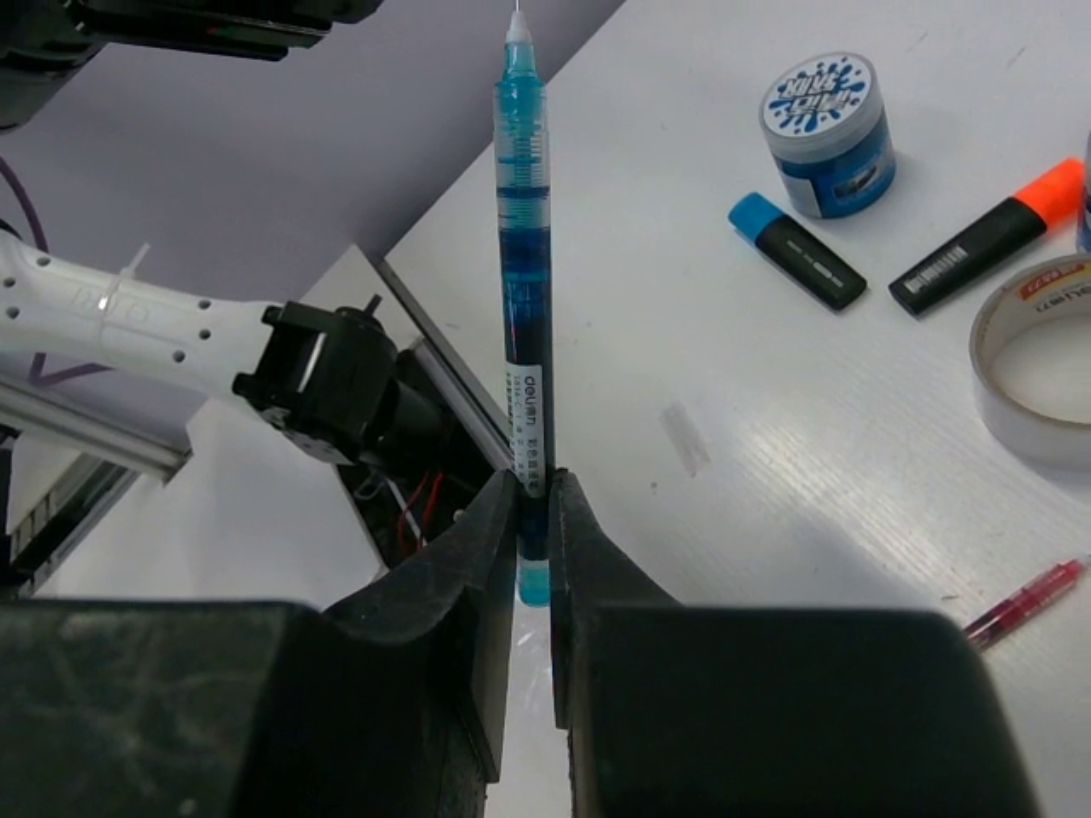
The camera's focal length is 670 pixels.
Input: I need the width of the blue highlighter at [796, 253].
Options: 13 mm | 28 mm
Output: 28 mm
Input: Please report the distance between the lens and the orange highlighter at [981, 239].
Options: 224 mm | 342 mm
Output: 342 mm
Input: Which sits in front relative to the camera, the red pen or the blue highlighter at [796, 253]?
Options: the blue highlighter | the red pen
Output: the red pen
